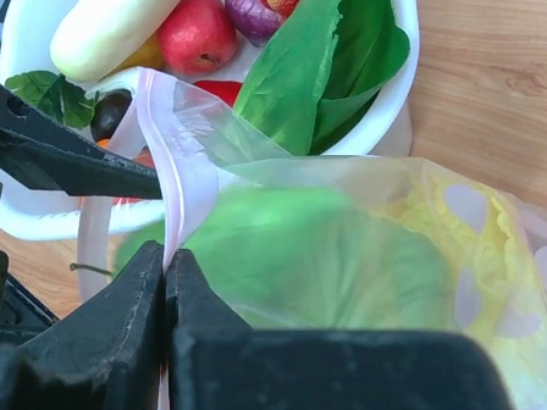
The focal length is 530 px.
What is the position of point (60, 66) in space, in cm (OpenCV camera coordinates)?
(-19.3, -12.6, 44.9)

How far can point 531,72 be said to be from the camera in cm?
41.0

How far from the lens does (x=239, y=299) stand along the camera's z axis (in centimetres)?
17.9

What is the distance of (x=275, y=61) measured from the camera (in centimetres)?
31.0

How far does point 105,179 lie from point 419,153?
280 millimetres

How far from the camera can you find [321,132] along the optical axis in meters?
0.30

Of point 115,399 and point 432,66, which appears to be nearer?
point 115,399

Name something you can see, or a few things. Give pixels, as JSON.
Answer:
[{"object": "zip-top bag", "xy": [530, 267]}]

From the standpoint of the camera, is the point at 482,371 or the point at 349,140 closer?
the point at 482,371

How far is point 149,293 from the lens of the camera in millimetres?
104

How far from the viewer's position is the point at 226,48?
481 millimetres

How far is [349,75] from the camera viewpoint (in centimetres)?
27.5

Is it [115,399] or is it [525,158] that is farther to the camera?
[525,158]

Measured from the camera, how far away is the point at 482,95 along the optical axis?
1.373 feet

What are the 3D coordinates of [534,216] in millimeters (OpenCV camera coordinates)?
(166, 7, 370)

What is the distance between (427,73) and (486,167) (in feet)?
0.30

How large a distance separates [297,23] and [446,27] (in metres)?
0.20
